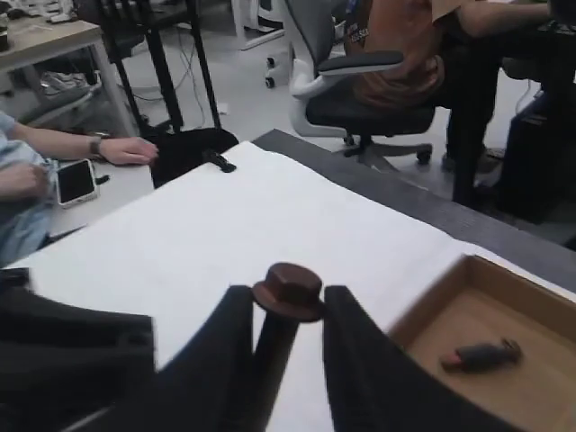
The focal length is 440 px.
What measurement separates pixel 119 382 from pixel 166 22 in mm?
1950

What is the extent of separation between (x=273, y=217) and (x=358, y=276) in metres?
0.16

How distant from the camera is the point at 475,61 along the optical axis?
1295 mm

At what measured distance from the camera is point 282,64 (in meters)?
3.06

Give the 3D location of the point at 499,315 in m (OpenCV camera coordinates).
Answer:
(0.215, 0.123, 0.456)

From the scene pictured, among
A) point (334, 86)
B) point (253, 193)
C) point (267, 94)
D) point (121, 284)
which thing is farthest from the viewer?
point (267, 94)

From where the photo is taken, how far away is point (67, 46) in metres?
1.53

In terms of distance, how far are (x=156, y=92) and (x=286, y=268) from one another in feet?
9.64

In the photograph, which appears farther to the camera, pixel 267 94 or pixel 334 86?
pixel 267 94

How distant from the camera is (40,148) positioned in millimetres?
1111

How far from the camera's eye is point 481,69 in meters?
1.31

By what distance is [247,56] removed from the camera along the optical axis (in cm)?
331.8

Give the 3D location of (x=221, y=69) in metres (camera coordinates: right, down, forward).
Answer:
(-0.480, -0.894, 3.154)

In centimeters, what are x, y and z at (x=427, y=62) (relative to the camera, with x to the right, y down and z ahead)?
(44.9, -43.0, 144.0)

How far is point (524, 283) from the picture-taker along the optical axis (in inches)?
17.43

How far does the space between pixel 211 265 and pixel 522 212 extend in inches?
54.94

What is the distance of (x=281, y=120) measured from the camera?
8.046 feet

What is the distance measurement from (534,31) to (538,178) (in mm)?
576

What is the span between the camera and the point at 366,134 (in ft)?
5.08

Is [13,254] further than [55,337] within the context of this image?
Yes

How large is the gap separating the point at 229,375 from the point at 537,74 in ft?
4.91

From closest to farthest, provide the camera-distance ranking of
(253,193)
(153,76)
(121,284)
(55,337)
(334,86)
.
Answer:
(55,337)
(121,284)
(253,193)
(334,86)
(153,76)

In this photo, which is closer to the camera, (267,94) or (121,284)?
(121,284)
